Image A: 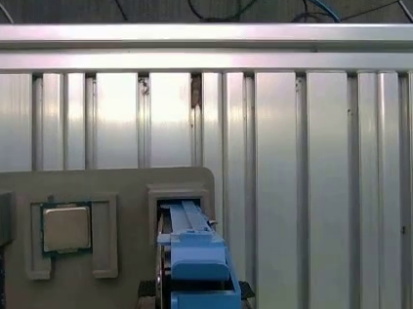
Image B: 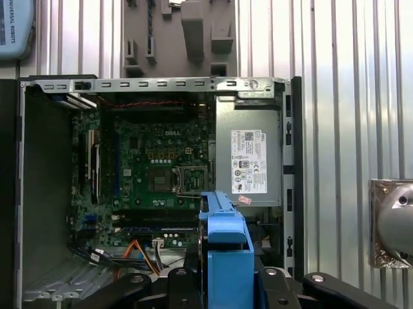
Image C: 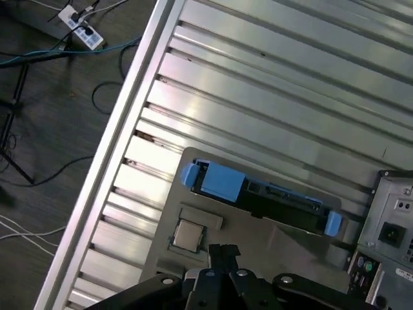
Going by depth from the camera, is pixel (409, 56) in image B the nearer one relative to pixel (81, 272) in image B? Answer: no
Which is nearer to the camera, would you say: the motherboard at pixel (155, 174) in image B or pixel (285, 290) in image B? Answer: pixel (285, 290) in image B
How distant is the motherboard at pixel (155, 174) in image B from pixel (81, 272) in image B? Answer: 18.9 cm
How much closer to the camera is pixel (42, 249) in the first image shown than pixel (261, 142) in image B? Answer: 4.9 cm
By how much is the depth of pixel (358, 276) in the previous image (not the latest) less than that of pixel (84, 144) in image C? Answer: 71.4 cm
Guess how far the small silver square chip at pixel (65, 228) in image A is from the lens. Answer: 26.4 cm
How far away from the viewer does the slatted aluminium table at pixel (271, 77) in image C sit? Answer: 34.5 cm
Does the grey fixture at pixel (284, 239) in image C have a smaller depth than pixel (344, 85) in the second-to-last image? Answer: yes
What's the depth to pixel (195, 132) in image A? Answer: 29.9 cm
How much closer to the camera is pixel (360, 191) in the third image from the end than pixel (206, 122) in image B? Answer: 14.6 cm
